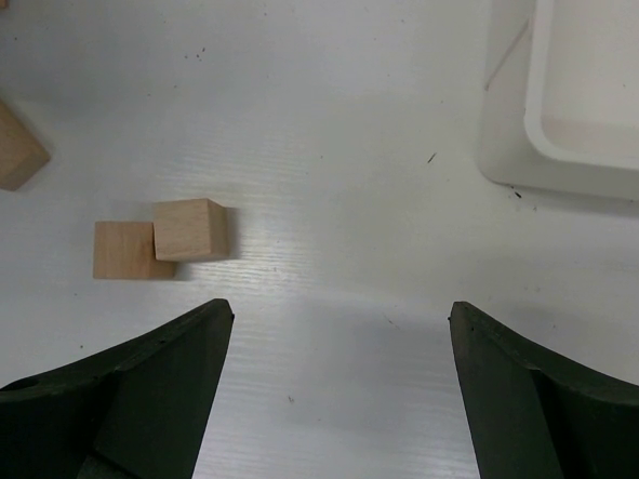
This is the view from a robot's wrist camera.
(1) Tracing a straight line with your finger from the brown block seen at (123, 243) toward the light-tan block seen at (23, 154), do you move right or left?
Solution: Left.
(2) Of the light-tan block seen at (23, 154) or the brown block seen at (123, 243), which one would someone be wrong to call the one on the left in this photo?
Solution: The brown block.
